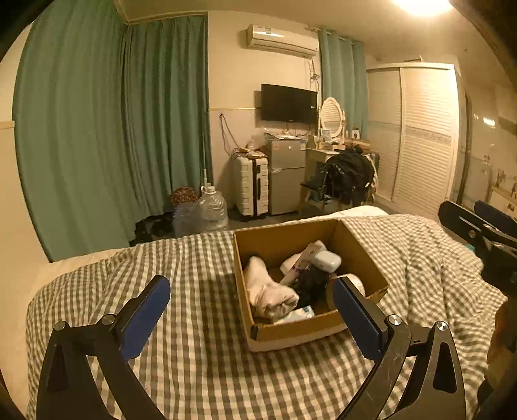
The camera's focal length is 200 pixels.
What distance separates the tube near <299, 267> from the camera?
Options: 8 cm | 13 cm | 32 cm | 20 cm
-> 32 cm
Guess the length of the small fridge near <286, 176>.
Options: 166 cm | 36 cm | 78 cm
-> 78 cm
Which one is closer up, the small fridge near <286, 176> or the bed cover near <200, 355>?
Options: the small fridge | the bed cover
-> the bed cover
